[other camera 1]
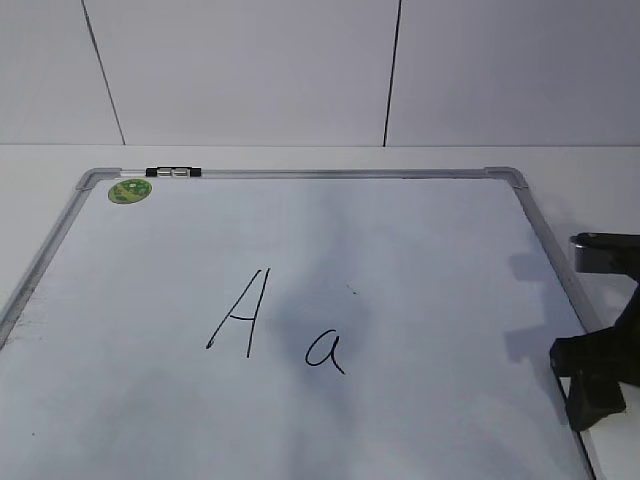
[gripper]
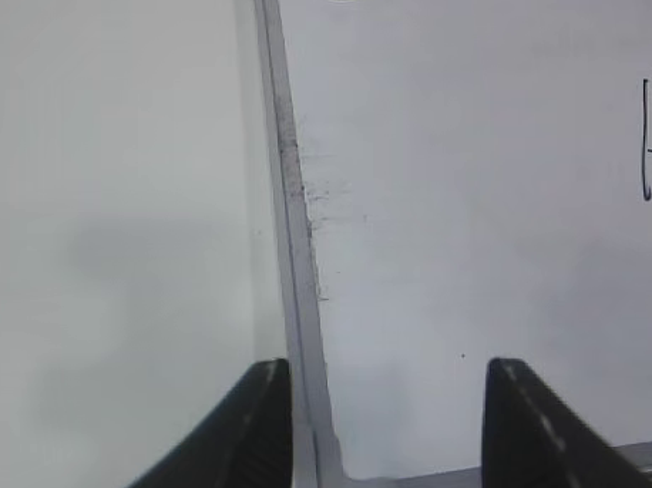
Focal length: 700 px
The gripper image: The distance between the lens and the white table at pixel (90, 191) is 16.0 inches.
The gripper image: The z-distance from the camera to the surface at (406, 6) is 19.6 inches.
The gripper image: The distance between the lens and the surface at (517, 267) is 14.2 inches.
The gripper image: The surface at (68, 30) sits 19.5 inches from the camera.
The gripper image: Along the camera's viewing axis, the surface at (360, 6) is 19.7 inches out.
